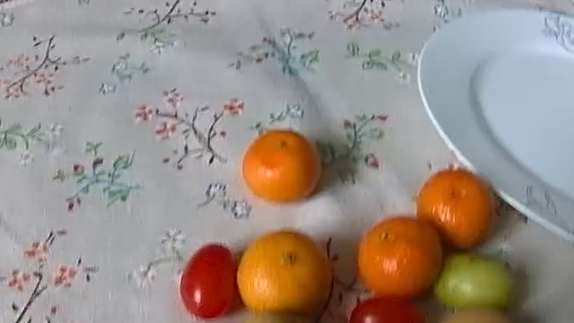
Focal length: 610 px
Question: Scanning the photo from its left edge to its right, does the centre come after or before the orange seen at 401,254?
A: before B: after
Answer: A

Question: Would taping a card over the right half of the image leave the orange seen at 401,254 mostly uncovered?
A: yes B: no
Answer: B

